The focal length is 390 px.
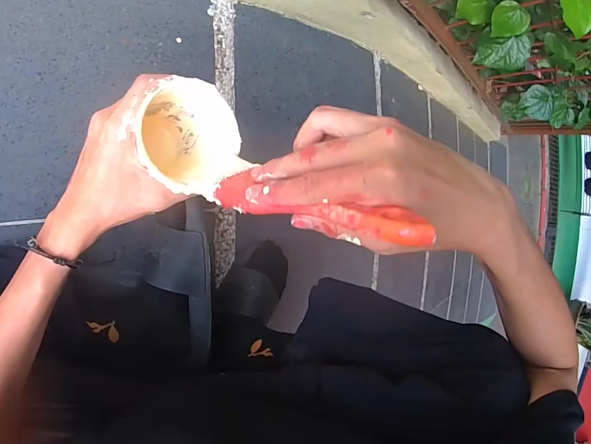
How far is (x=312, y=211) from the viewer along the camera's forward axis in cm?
22.5

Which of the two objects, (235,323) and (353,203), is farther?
(235,323)

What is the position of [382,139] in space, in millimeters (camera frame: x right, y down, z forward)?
(48, -44, 203)

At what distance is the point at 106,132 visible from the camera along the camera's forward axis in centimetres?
25.5

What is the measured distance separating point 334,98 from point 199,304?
507 mm

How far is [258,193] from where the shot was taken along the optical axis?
22.7 cm

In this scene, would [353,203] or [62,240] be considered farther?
[62,240]

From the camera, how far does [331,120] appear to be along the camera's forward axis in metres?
0.232

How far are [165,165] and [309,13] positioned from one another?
19.08 inches

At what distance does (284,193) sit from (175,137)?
0.179 m

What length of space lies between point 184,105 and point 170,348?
1.083 ft

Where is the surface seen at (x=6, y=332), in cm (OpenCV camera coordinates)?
(-22.6, 8.7, 23.4)

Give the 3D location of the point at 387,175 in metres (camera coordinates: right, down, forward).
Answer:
(0.048, -0.024, 0.193)

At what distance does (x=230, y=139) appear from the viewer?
31.4 centimetres

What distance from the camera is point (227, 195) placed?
0.257m

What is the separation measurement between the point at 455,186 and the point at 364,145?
0.058m

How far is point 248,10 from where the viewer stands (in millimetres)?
608

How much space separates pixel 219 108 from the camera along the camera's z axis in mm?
309

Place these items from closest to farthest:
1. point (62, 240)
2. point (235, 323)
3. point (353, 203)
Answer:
point (353, 203) < point (62, 240) < point (235, 323)

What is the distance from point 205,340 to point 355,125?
1.240 ft

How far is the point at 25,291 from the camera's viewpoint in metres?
0.244

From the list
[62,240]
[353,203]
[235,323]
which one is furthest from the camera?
[235,323]
